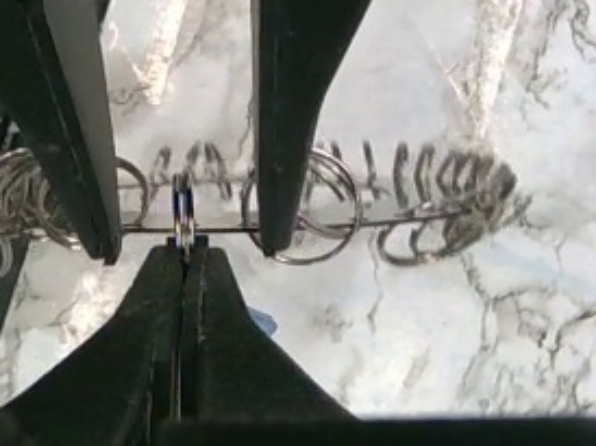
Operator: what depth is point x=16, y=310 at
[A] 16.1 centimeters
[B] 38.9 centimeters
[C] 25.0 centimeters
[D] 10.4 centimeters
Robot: [B]
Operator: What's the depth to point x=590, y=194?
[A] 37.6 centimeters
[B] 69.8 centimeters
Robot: [A]
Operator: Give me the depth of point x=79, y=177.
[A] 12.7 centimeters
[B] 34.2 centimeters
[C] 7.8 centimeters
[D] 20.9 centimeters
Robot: [A]
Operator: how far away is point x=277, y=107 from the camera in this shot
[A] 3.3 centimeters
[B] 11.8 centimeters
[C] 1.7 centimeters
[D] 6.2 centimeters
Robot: [B]
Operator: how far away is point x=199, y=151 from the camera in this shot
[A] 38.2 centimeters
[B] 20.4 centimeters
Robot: [A]
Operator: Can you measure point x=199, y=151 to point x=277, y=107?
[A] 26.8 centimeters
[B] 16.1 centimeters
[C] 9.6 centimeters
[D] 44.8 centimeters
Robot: [A]
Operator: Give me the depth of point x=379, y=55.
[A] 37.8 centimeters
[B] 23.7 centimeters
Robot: [A]
